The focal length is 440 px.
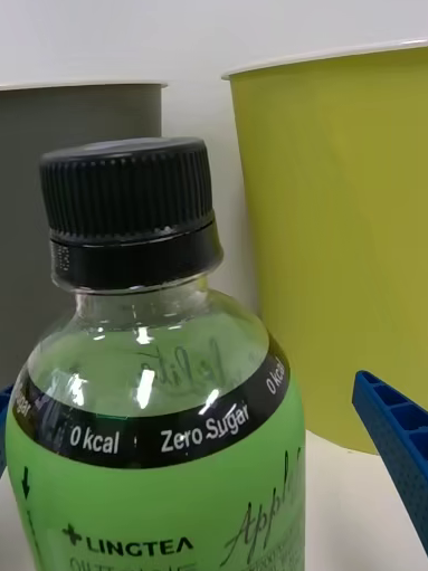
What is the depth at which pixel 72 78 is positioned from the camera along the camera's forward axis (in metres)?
0.37

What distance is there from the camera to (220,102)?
36.1 centimetres

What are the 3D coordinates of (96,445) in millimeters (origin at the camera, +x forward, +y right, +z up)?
(69, -18, -25)

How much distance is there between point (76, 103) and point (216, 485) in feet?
0.65

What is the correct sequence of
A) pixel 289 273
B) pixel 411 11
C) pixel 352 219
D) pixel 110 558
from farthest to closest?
pixel 411 11
pixel 289 273
pixel 352 219
pixel 110 558

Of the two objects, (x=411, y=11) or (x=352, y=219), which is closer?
(x=352, y=219)

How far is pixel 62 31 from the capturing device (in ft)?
1.15

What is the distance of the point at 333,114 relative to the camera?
19.8 cm

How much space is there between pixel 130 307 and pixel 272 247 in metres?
0.20

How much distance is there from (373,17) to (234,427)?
1.150ft

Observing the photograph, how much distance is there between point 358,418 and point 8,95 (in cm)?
25.8

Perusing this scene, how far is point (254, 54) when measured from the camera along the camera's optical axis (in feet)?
1.12

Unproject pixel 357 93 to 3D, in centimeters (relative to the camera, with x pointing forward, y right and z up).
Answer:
(18.9, 6.2, 8.4)

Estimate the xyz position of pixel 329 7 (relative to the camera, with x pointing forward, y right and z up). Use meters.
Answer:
(0.319, 0.086, 0.209)

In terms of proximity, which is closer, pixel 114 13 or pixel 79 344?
pixel 79 344

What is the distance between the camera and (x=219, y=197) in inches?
15.70

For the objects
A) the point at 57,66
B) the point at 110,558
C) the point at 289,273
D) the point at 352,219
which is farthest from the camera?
the point at 57,66

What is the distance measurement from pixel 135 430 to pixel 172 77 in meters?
0.35

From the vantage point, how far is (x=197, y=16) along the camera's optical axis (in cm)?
33.3

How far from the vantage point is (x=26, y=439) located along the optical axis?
0.07m

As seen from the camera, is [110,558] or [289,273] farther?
[289,273]

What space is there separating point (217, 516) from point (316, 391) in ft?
0.73

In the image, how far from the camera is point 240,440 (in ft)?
0.24
